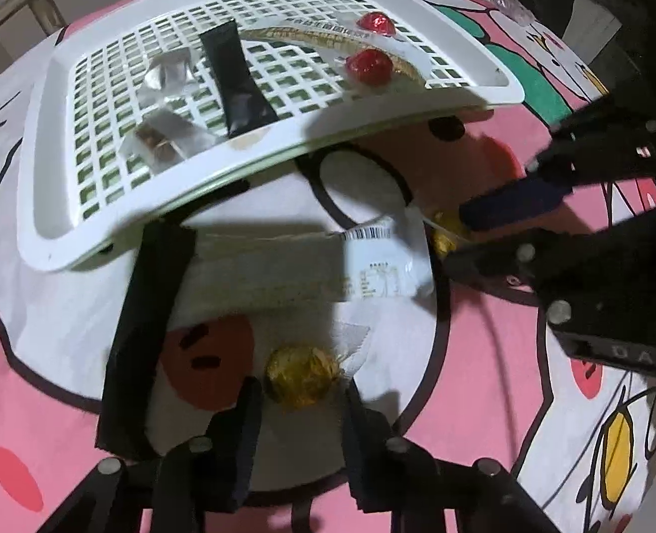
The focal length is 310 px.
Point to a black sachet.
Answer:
(237, 82)

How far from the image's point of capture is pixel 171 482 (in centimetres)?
5.2

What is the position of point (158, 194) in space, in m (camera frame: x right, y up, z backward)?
(-0.065, 0.030, -0.105)

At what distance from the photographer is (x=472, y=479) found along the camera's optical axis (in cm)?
5.9

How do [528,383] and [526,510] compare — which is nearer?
[526,510]

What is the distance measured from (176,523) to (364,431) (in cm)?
5.9

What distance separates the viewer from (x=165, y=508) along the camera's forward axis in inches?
1.71

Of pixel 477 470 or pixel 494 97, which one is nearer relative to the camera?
pixel 477 470

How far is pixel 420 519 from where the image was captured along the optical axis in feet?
0.149

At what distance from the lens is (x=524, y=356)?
0.139 metres

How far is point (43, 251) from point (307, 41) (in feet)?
0.610

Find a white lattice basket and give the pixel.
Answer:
(51,212)

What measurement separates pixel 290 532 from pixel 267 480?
0.030m

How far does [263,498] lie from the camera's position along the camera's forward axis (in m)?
0.102

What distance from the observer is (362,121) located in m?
0.128

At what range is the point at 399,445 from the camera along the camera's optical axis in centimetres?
7.4

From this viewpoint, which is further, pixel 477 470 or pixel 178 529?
pixel 477 470

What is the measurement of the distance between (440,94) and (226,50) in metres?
0.122

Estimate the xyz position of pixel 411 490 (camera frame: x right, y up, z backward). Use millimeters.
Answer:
(21, -49, -55)

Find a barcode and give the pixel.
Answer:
(367,233)
